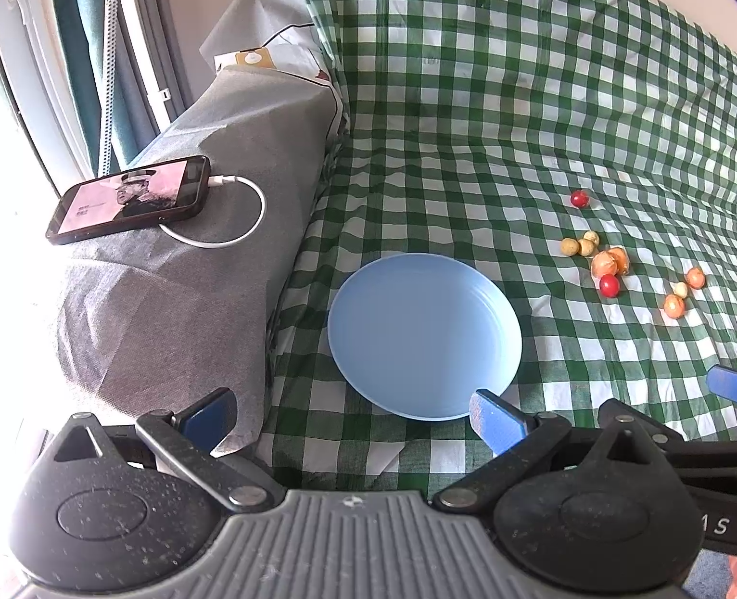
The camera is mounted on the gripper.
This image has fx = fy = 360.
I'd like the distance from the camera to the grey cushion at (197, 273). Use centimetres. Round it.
24

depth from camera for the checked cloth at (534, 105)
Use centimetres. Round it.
56

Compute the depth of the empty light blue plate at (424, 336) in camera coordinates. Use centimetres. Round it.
36

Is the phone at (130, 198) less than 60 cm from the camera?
Yes

